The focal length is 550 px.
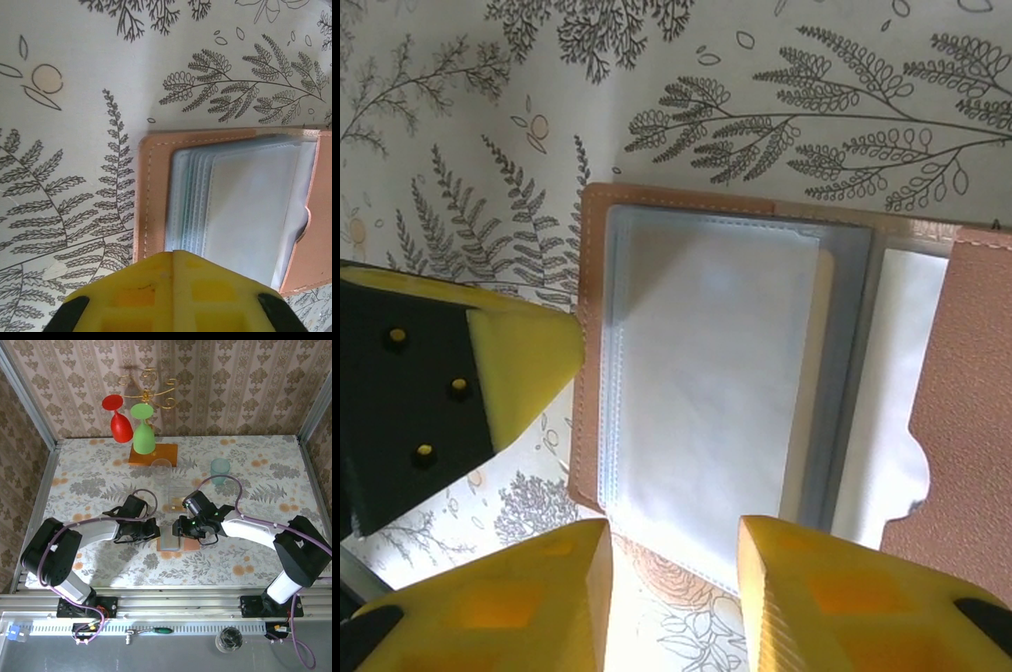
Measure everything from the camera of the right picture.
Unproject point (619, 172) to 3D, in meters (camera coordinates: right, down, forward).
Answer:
(-0.016, -0.047, 0.156)

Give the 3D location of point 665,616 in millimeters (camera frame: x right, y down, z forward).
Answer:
(-4, 94, 183)

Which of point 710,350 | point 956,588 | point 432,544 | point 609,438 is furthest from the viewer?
point 432,544

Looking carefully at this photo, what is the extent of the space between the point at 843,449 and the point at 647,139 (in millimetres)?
96

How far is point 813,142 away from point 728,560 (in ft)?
0.366

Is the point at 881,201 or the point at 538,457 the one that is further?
the point at 538,457

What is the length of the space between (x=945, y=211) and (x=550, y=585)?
102mm

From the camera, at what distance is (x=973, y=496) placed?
0.116 m

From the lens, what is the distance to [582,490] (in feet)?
0.630

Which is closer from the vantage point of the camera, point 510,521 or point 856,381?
point 856,381

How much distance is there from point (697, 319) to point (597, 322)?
41 mm

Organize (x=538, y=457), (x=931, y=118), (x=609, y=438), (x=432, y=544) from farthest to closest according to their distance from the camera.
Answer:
(x=432, y=544) → (x=538, y=457) → (x=609, y=438) → (x=931, y=118)

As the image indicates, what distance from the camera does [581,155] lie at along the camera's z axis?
6.41 inches

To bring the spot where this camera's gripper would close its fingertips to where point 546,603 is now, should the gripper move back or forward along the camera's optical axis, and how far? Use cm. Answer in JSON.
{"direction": "back", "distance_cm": 2.8}

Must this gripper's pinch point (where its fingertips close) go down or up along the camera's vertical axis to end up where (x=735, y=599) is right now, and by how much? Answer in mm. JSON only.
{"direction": "down", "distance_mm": 43}

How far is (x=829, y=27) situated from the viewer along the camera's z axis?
0.118 meters

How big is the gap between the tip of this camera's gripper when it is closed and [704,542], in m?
0.068

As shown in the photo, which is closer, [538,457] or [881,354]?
[881,354]

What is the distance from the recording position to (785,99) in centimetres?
12.6

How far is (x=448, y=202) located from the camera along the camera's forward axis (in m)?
0.202

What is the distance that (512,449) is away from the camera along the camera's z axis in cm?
21.1

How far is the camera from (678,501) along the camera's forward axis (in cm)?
16.0

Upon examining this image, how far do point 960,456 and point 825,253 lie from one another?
52 millimetres

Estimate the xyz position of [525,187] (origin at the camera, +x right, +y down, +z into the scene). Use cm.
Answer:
(-4.9, -4.9, 17.9)

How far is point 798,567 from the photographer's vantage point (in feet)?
0.235

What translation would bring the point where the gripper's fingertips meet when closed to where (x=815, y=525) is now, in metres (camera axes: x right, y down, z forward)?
(0.035, 0.012, 0.044)

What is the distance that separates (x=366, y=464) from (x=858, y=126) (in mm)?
130
